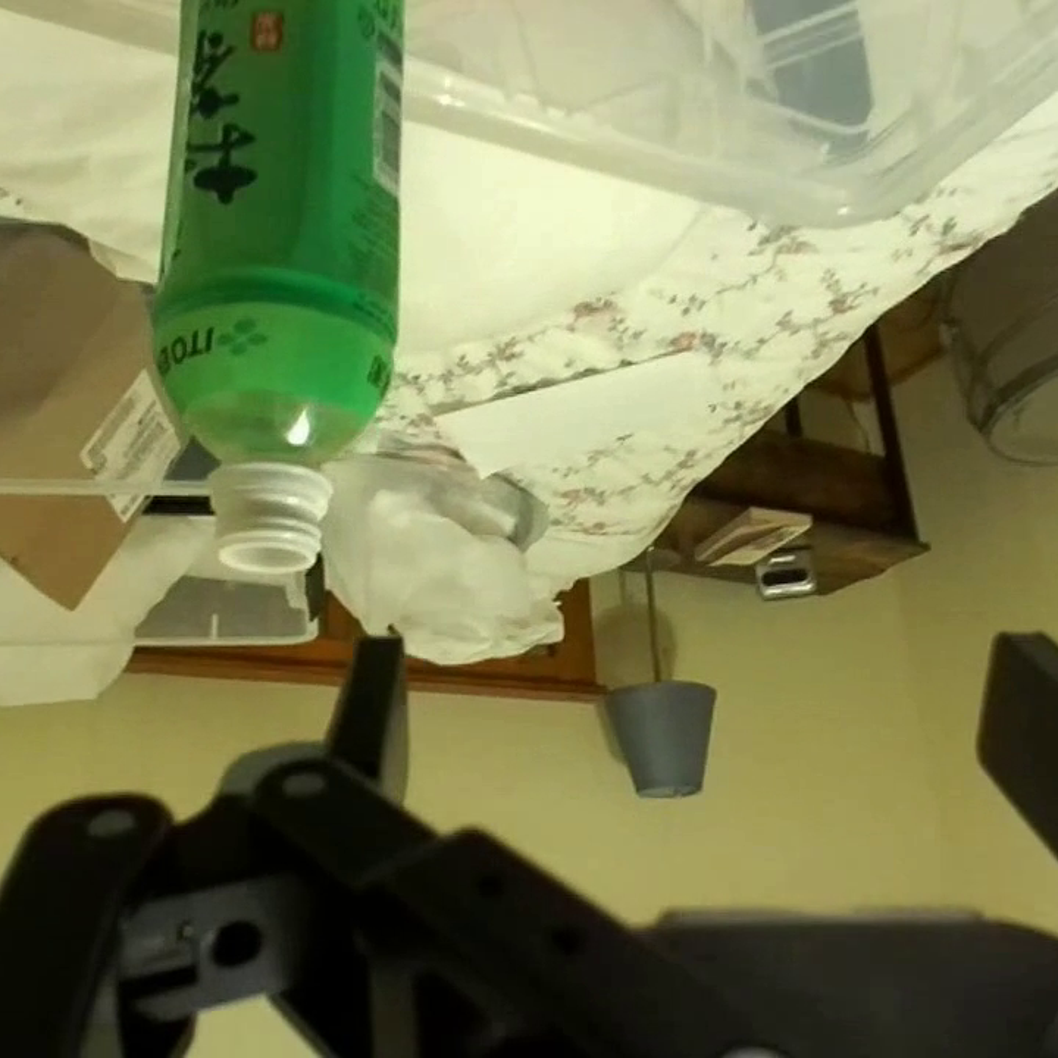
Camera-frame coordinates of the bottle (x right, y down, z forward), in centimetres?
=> -5.6, -6.0, 26.9
